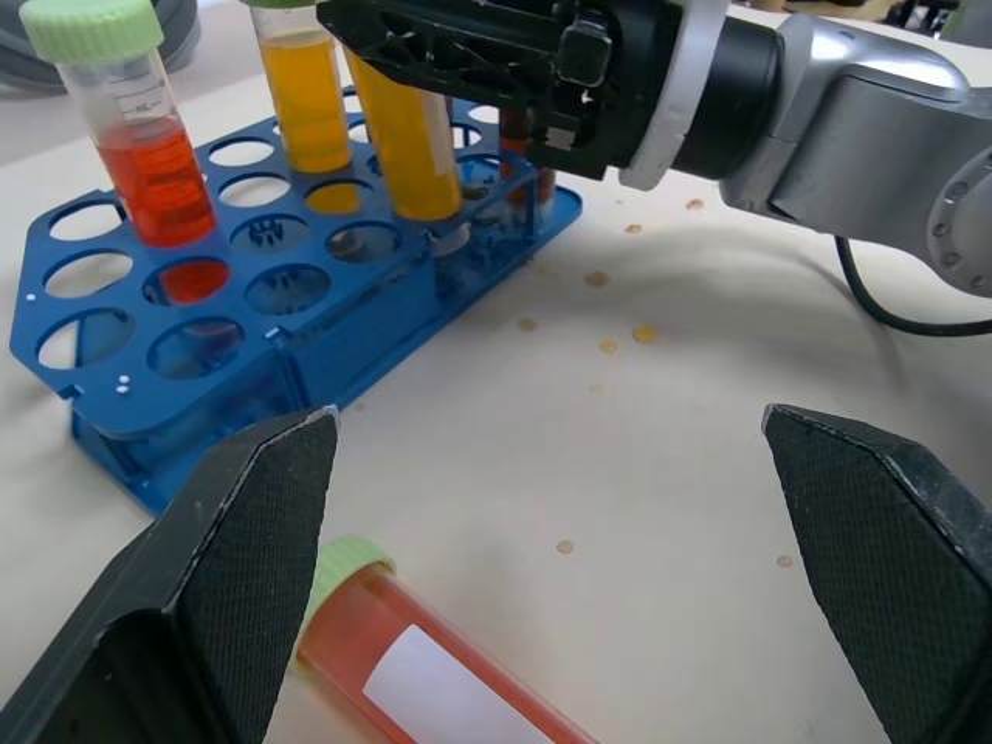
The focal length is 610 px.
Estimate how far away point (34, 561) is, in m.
0.175
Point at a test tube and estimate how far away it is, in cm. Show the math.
Position in the image: (295, 42)
Opposite edges: (270, 90), (337, 72)
Apparent span = √((337 − 270)² + (90 − 72)²) = 69 px
Real span ≈ 2.7 cm
Depth = focal length × real span ÷ apparent span = 610 × 2.7 ÷ 69 = 23.9 cm
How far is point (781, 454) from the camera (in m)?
0.097
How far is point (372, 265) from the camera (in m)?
0.209
